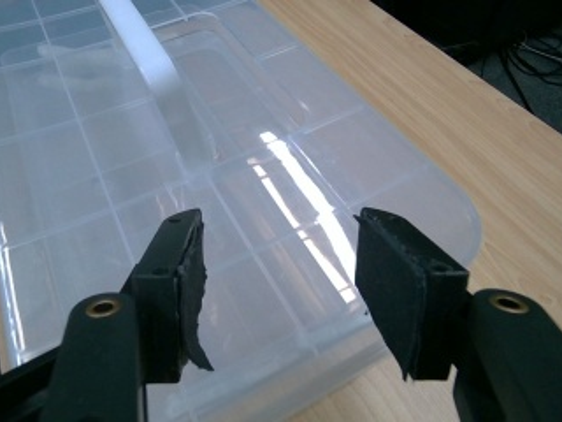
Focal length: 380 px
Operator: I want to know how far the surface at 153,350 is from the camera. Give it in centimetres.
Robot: 7.2
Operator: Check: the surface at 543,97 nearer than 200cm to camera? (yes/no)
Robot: Yes
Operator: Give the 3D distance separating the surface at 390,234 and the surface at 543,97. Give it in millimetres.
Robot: 1798
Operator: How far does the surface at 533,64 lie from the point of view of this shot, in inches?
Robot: 65.3
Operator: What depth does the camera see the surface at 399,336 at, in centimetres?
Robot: 8.1
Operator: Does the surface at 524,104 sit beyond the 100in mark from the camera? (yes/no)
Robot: No
